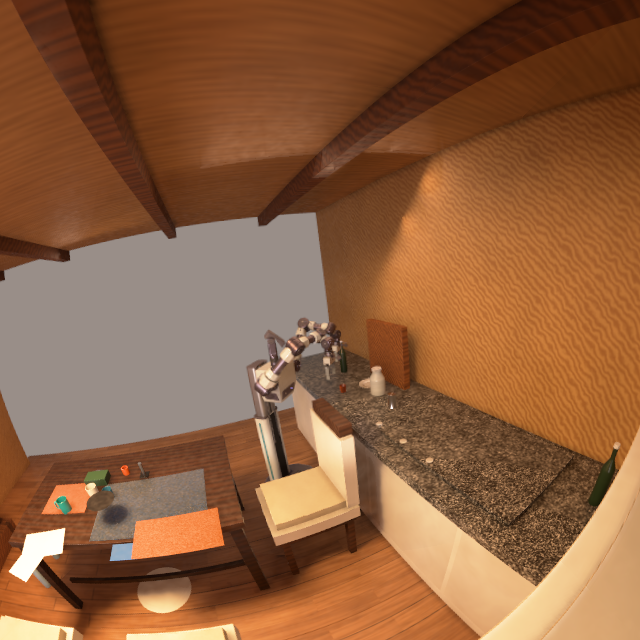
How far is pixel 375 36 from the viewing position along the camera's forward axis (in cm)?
59.9

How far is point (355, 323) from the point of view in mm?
3308

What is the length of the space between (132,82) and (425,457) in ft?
6.676

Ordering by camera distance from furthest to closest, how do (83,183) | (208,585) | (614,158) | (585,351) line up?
(208,585)
(83,183)
(585,351)
(614,158)

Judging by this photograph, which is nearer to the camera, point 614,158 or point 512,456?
point 614,158

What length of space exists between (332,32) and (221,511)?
82.15 inches

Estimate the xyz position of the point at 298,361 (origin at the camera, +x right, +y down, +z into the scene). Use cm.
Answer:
(-16.3, 31.5, 226.1)

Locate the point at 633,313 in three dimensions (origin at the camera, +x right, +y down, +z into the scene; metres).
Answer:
(1.346, -0.028, 0.785)

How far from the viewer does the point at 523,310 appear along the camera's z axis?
138.3 centimetres

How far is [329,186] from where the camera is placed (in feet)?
8.137

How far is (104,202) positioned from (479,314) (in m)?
2.615

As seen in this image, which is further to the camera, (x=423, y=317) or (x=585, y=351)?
(x=423, y=317)

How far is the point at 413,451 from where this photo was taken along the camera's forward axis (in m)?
1.484

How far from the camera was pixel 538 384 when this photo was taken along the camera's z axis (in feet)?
4.380

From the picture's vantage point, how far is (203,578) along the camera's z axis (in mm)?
1465

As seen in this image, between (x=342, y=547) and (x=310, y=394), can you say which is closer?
(x=342, y=547)

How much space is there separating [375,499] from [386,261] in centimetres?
191.9

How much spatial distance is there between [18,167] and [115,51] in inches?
32.73

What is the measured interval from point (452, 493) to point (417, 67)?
5.746 ft

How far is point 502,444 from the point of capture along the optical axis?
134.2cm

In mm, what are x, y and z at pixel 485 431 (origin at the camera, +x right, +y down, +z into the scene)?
(975, 657, 1503)

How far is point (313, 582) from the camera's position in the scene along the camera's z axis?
1459 millimetres

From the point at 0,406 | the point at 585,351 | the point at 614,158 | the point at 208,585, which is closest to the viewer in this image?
the point at 614,158
